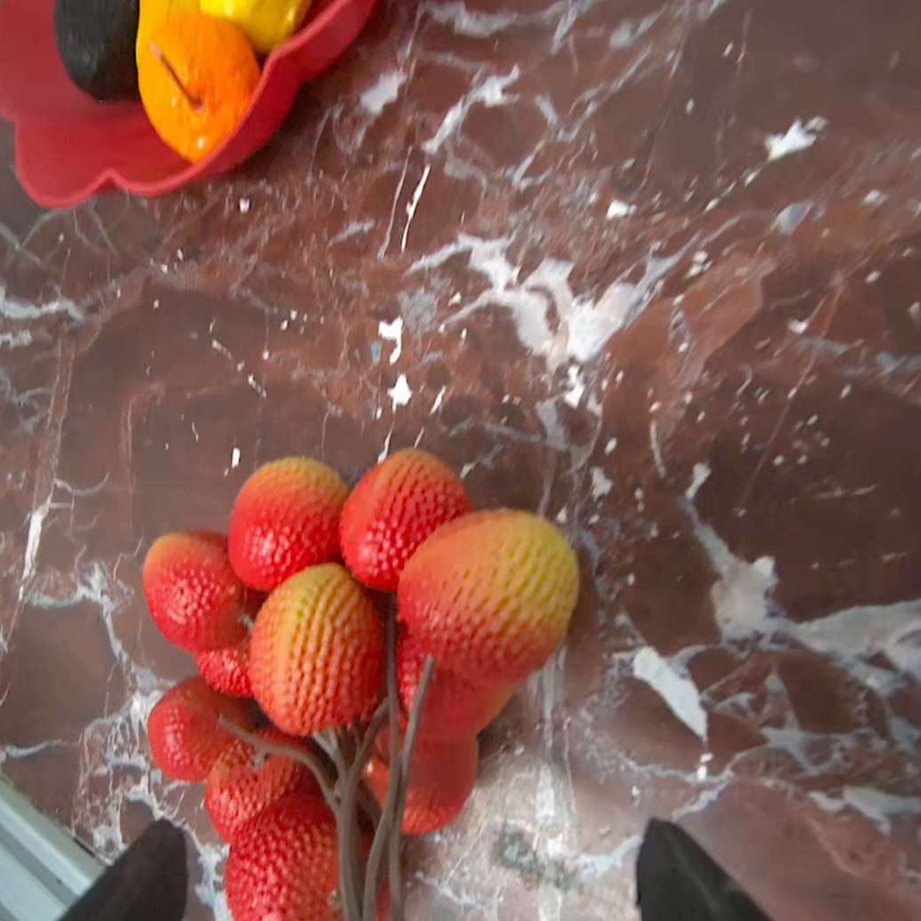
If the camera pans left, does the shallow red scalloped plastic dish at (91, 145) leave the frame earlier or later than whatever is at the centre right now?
Later.
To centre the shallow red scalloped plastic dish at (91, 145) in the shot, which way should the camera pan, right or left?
Left.
